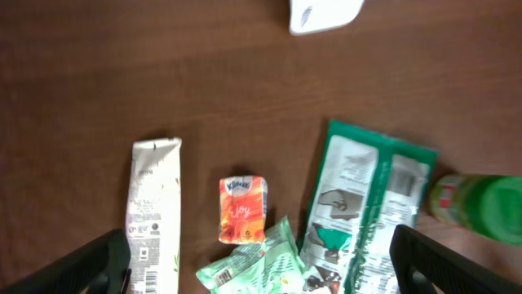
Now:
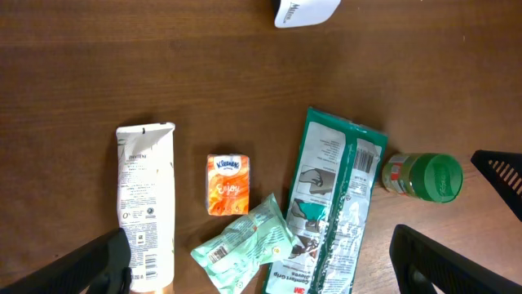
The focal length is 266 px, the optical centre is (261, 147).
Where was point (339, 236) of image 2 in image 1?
[369, 271]
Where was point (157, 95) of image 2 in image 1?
[172, 111]
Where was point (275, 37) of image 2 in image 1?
[292, 45]
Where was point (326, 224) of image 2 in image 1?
[351, 255]
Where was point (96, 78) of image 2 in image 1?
[119, 98]
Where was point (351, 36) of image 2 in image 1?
[386, 35]
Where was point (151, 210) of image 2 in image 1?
[156, 225]
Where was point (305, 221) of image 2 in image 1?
[324, 250]
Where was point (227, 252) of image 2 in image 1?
[231, 277]
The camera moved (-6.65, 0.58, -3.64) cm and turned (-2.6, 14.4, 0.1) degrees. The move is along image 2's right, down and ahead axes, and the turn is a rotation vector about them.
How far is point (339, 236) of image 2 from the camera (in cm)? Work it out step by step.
Same point in image 1: (369, 271)
Lens distortion: small
Without the rotation = (369, 271) rotated by (2.6, -14.4, -0.1) degrees = (296, 249)
Parallax in x = 296 − 339 = -43 px
Pixels from centre = 296 − 261 = 35 px
Depth = (focal length × move right − pixels from centre × move ahead) / parallax = (266 × (-6.65) − 35 × (-3.64)) / (-43) = (-1768.9 − (-127.4)) / (-43) = -1641.5 / (-43) = 38.2 cm
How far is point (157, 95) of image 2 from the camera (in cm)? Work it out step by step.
Same point in image 1: (172, 111)
Lens distortion: small
Without the rotation = (172, 111) rotated by (2.6, -14.4, -0.1) degrees = (88, 93)
Parallax in x = 88 − 157 = -69 px
Pixels from centre = 88 − 261 = -173 px
Depth = (focal length × move right − pixels from centre × move ahead) / parallax = (266 × (-6.65) − (-173) × (-3.64)) / (-69) = (-1768.9 − 629.72) / (-69) = -2398.62 / (-69) = 34.8 cm
